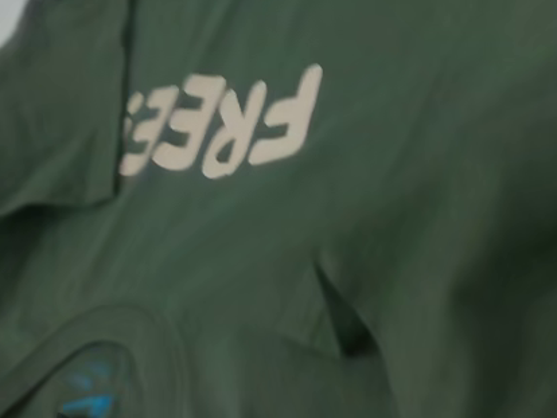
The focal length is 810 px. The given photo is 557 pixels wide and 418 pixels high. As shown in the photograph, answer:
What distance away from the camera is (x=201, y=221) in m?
0.380

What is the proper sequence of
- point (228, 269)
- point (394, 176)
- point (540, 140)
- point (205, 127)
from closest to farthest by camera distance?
point (540, 140)
point (394, 176)
point (228, 269)
point (205, 127)

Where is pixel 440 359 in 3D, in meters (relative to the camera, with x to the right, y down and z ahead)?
(0.048, 0.044, 0.243)

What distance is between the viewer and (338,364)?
281mm

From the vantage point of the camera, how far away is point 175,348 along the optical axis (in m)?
0.351

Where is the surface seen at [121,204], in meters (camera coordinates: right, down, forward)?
(-0.085, -0.002, 0.442)

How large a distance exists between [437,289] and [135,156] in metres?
0.247

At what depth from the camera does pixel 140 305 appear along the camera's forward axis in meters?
0.386

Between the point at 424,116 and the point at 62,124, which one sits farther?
the point at 62,124

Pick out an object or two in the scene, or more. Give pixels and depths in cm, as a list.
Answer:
- shirt (432, 77): 30.3 cm

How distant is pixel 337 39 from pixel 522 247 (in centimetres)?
15.2

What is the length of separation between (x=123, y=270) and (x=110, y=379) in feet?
0.190

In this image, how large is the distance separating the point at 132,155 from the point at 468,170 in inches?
9.46

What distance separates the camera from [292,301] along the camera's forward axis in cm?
30.9

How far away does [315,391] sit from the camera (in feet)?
0.928

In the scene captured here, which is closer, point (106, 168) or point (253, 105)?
point (253, 105)

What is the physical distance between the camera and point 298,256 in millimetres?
318

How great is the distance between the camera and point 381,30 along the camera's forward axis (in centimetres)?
33.8
